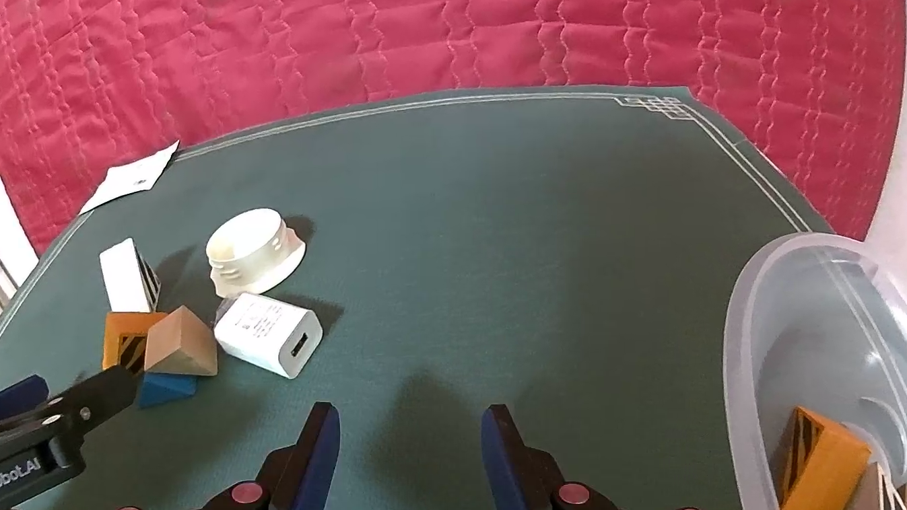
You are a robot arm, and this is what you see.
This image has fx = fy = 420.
With col = int(2 * x / width), which index would the white power adapter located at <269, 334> get, column 1 or column 0? Answer: Column 0.
Suppose the white power adapter is pushed on its right side, camera view. Does it slide toward the orange block located at <127, 328>? Answer: Yes.
To reach the orange block located at <127, 328> from the image centre, should the gripper move away from or towards the image's right edge? Answer: Away from.
Which side, right or left, should the arm veer to deliberately nudge the blue block located at <157, 389>? Answer: Left.
